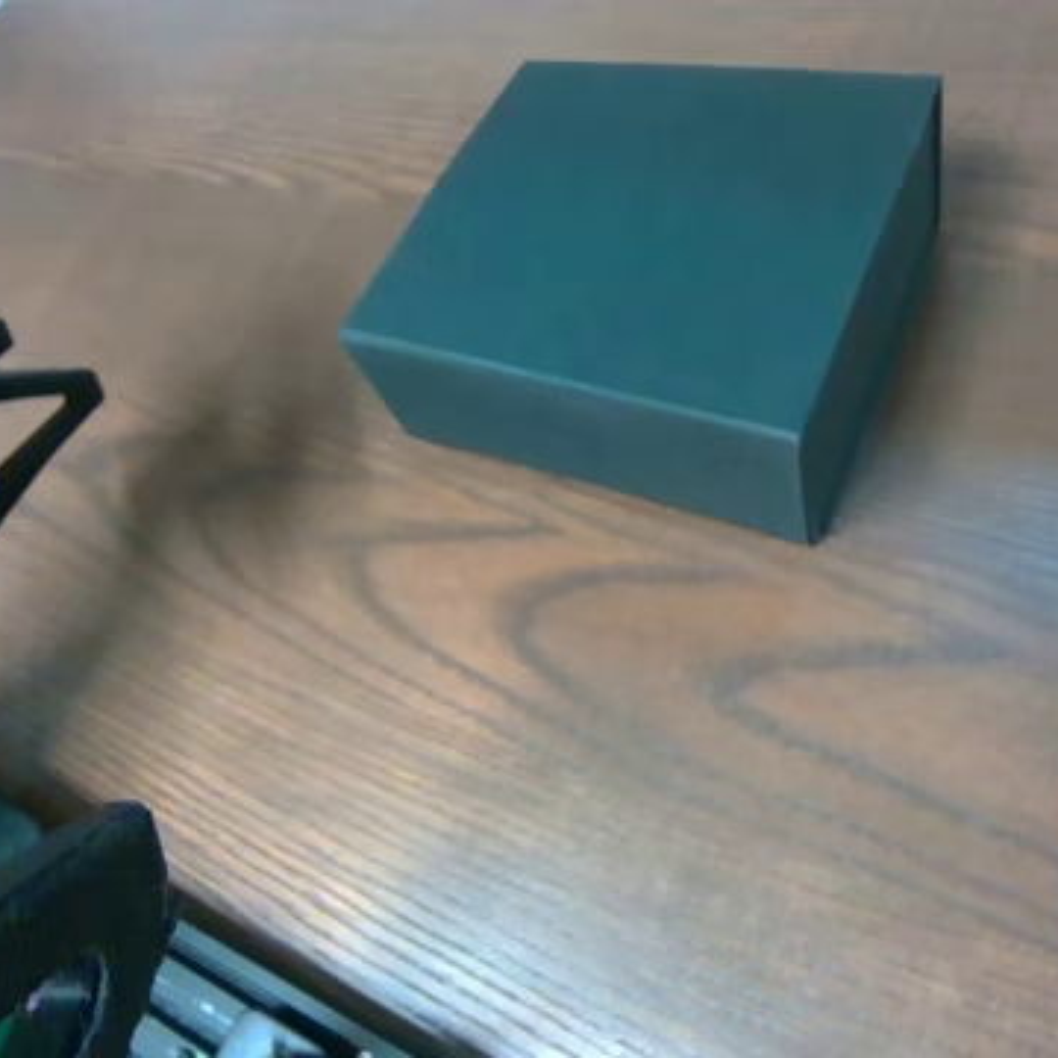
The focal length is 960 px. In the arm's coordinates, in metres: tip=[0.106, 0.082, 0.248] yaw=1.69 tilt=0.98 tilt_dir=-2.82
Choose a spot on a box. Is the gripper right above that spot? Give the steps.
Box: at (630, 318)
Going straight down, the gripper lands at: (850, 1012)
Gap right in the picture ≈ -0.045 m
Gap up in the picture ≈ 0.229 m
Picture right, in the arm's axes = (cos(yaw), sin(yaw)) = (cos(1.69), sin(1.69)) = (-0.119, 0.993)
Picture up, in the arm's axes = (-sin(yaw), cos(yaw)) = (-0.993, -0.119)
Move = gap right * picture right + gap up * picture up = -0.045 * (-0.119, 0.993) + 0.229 * (-0.993, -0.119) = (-0.222, -0.072) m
Target = tip + move = (0.106, 0.082) + (-0.222, -0.072) = (-0.116, 0.010) m
Length of the move = sqrt((-0.222)^2 + (-0.072)^2) = 0.233 m
Lined up (within 0.02 m)? 0.233 >= 0.02, so no
